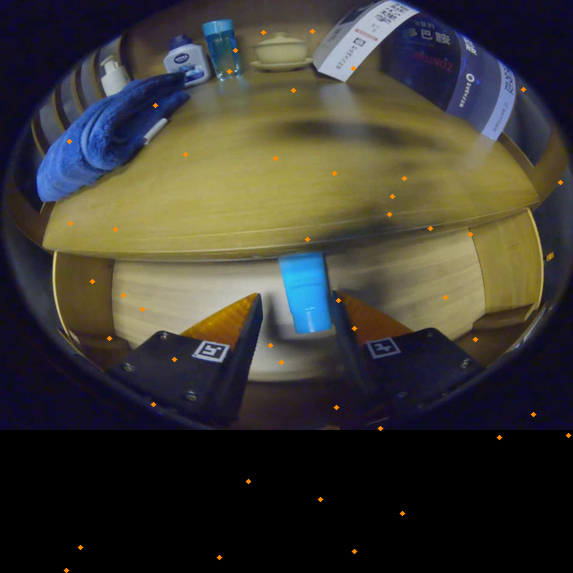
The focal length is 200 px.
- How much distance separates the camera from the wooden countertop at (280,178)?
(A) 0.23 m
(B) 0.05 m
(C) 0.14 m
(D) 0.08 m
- (D)
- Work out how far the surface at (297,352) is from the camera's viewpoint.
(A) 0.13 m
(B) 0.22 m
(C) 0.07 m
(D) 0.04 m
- (A)
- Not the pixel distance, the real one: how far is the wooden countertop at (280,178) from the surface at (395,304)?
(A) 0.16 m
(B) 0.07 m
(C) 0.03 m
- (A)
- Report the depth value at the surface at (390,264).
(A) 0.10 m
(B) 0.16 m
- (B)
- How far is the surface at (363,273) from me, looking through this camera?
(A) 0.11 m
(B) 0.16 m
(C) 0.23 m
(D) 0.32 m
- (B)
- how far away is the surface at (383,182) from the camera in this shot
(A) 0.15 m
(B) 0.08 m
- (B)
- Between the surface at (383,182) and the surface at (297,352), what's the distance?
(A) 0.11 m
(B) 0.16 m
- (B)
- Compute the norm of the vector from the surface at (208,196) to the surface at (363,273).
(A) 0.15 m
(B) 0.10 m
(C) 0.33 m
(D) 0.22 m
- (A)
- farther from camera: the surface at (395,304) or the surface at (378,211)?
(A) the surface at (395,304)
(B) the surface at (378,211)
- (A)
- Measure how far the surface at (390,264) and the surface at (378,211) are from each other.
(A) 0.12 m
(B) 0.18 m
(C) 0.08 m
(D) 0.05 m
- (A)
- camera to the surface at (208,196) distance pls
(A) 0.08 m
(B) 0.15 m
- (A)
